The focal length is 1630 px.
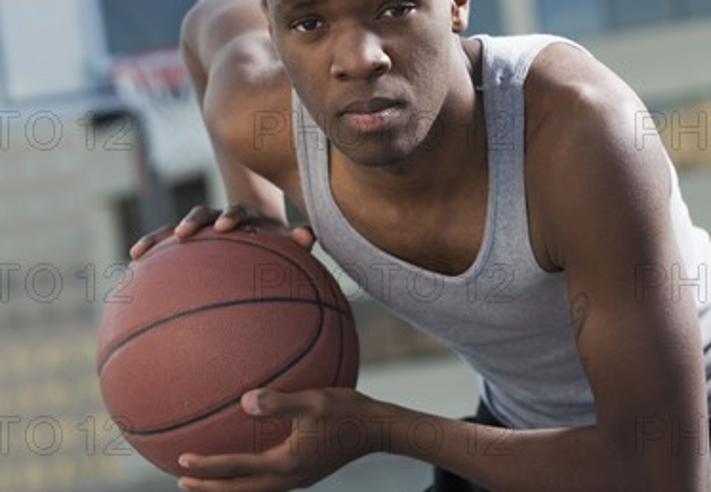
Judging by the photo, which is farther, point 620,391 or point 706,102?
point 706,102

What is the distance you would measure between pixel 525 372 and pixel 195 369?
18.8 inches

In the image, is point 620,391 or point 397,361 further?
point 397,361

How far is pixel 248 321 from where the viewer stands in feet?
7.64

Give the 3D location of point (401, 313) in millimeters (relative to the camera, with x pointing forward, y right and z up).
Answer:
(2441, 68, -101)

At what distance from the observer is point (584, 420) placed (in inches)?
95.1

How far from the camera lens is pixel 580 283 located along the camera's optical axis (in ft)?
6.75

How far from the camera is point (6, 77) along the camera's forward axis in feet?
26.0

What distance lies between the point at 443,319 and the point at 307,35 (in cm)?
49

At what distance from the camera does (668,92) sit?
21.5m

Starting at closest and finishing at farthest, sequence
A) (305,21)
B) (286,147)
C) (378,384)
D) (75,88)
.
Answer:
(305,21)
(286,147)
(75,88)
(378,384)

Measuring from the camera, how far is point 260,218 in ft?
8.40

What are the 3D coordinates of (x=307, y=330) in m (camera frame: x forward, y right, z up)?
(2.35, -0.07, -0.12)

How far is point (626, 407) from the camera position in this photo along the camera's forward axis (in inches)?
80.0

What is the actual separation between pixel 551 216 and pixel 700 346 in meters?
0.25

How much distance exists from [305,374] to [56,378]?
255ft

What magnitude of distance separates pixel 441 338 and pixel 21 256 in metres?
66.0

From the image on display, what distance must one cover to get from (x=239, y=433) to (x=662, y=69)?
65.0 feet

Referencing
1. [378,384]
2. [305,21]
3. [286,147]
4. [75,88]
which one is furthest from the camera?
[378,384]

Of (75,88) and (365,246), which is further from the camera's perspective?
(75,88)

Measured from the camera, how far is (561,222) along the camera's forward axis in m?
2.04

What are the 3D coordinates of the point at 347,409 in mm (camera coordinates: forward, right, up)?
(2130, -10, -211)

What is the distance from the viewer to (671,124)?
21.3m
